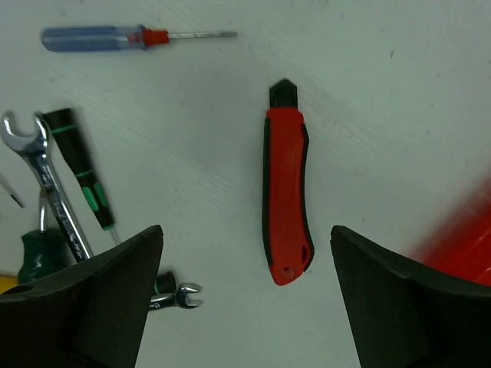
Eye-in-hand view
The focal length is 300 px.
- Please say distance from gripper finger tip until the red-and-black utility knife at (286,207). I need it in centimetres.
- Around 8.8 cm
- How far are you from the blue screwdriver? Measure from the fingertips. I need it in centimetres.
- Around 15.9 cm
